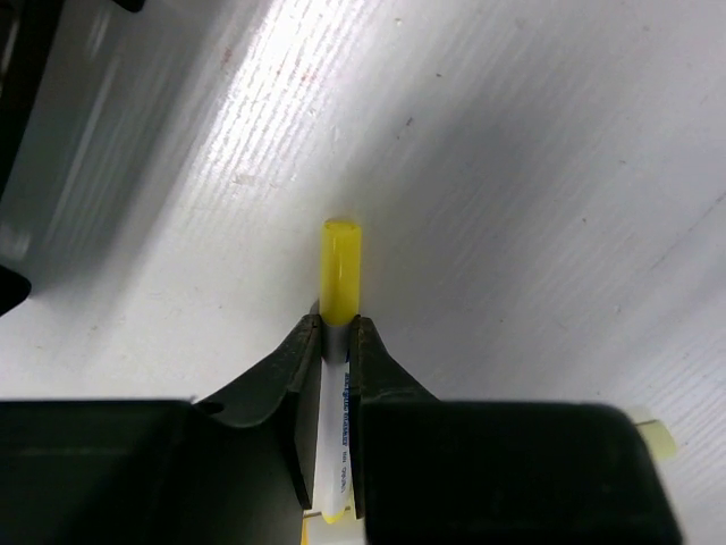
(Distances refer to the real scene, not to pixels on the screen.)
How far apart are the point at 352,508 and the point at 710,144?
0.569 ft

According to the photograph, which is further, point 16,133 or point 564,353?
point 564,353

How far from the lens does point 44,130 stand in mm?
127

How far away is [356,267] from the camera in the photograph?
0.454 ft

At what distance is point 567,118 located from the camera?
12.3 centimetres

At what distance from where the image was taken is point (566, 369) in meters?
0.157

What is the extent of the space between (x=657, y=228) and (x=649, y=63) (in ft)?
0.158

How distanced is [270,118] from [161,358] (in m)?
0.093

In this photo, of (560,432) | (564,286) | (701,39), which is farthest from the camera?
(564,286)

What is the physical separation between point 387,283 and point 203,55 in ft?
0.277

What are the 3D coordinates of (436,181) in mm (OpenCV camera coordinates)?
(24, -28, 131)

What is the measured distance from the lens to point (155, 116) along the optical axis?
0.125 metres

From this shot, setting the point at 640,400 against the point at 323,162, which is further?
the point at 640,400

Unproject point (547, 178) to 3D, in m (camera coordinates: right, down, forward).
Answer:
(0.057, -0.029, 0.130)

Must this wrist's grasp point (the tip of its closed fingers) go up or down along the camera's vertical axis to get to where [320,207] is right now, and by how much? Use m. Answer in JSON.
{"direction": "up", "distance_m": 0.038}

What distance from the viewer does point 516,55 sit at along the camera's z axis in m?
0.117

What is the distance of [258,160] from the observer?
13.0 cm

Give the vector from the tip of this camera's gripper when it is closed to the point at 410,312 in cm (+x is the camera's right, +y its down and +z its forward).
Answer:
(2.4, -0.5, 0.0)

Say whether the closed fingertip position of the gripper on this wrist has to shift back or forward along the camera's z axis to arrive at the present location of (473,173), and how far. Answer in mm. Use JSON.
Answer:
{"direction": "back", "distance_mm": 19}

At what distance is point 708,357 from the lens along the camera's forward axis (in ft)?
0.506

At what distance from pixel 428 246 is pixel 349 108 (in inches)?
1.87

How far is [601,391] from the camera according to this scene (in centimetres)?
16.1

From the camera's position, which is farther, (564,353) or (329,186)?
(564,353)

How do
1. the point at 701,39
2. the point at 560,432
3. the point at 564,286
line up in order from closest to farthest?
the point at 560,432
the point at 701,39
the point at 564,286

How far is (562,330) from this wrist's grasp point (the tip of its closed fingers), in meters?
0.076

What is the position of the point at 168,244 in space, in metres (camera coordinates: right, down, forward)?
(-0.059, -0.010, 0.141)

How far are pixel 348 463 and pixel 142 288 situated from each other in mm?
98
